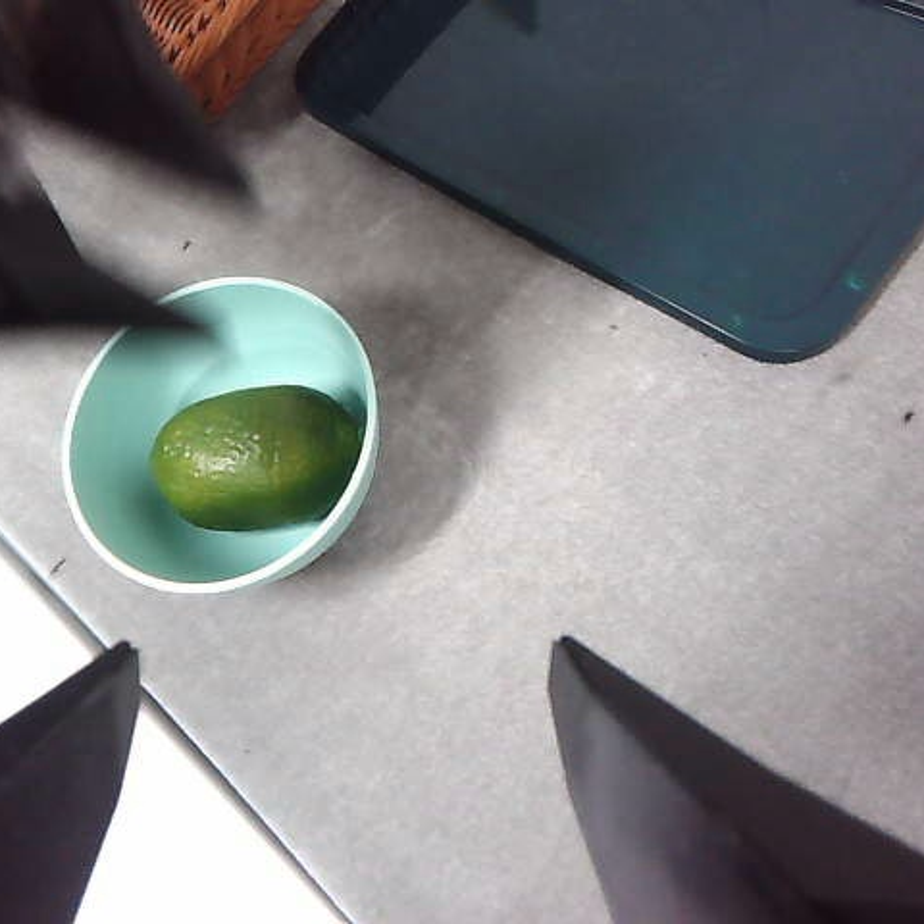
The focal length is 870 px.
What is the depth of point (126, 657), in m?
0.116
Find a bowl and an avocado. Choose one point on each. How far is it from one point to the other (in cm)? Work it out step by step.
Bowl: pixel (106, 484), depth: about 32.9 cm
Avocado: pixel (255, 457), depth: about 30.6 cm
Difference across the image: about 5.9 cm
Depth difference = 32.9 - 30.6 = 2.3 cm
Distance = sqrt(difference across the image^2 + depth difference^2) = sqrt(5.9^2 + 2.3^2) = 6.3 cm
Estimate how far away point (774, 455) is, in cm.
30.5
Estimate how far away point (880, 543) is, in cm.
28.7
